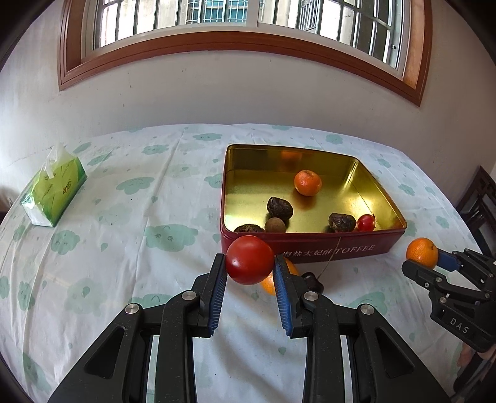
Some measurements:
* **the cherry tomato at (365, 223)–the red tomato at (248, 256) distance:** 19.7 cm
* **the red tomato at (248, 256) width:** 2.9 cm
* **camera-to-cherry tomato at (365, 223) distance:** 22.4 cm
